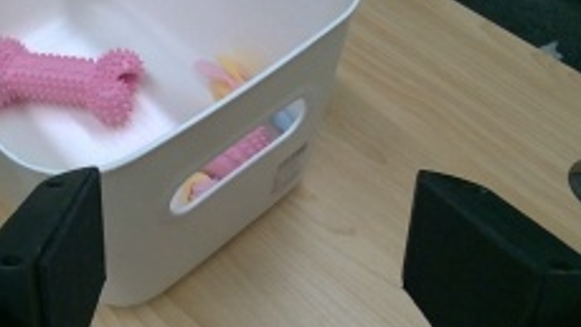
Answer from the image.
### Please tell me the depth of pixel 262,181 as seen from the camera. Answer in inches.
It's roughly 11.6 in from the lens.

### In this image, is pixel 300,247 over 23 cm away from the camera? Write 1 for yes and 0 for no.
1

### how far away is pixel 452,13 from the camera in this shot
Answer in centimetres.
Depth: 49.0 cm.

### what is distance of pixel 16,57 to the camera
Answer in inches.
I'd say 14.3 in.

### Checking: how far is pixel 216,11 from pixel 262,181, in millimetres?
About 130 mm apart.

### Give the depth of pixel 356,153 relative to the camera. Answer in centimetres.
38.8 cm.

